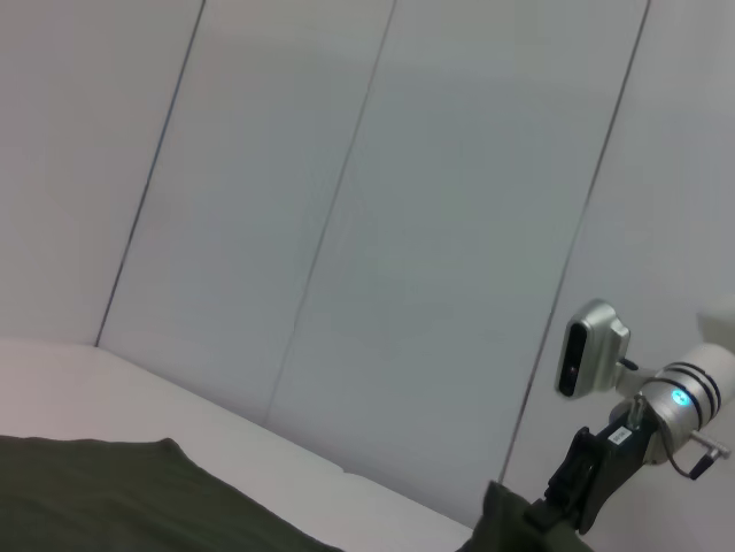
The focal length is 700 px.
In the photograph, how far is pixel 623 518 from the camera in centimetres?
85.3

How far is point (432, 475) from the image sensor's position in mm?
967

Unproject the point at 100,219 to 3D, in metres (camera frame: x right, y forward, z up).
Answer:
(-0.446, 1.215, 0.106)

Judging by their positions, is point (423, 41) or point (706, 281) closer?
point (706, 281)

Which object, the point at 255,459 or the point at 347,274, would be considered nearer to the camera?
the point at 255,459

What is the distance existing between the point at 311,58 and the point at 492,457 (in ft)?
2.259

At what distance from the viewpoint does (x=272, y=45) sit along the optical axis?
119.5 cm

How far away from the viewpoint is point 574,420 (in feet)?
2.929

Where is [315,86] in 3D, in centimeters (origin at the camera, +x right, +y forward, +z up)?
(-7.2, 114.5, 31.6)

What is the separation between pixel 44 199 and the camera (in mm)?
1128

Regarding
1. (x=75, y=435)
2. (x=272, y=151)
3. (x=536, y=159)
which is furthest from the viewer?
(x=272, y=151)

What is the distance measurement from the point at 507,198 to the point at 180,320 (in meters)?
0.593

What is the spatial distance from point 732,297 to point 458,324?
33.7 centimetres

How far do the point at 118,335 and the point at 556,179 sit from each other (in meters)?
0.802

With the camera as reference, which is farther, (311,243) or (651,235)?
(311,243)

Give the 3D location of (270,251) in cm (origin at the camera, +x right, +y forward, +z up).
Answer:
(-14.6, 114.4, 4.8)

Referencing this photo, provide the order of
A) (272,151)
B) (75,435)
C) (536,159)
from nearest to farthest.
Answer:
(75,435), (536,159), (272,151)

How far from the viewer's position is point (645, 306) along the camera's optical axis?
34.43 inches

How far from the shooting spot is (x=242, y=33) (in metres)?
1.227

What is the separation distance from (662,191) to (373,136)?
1.391 feet

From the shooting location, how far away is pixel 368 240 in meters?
1.065

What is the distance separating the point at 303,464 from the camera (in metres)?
0.962

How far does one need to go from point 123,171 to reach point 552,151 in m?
0.725
